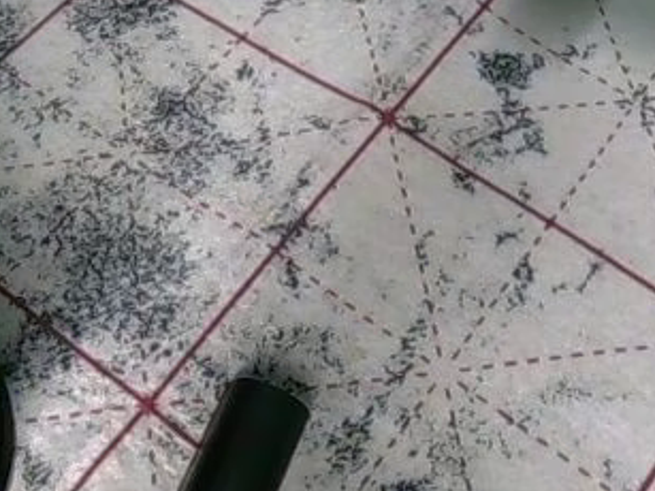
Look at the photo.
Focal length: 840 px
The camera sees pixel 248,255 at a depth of 0.211 m.
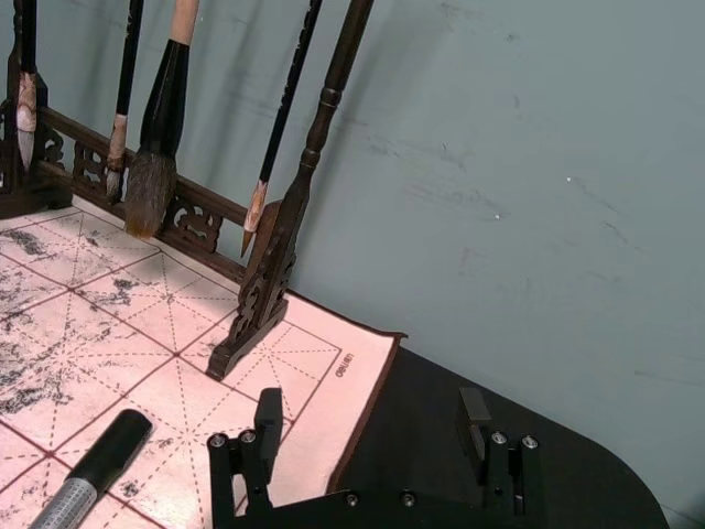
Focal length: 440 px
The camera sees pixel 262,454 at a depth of 0.132 m.
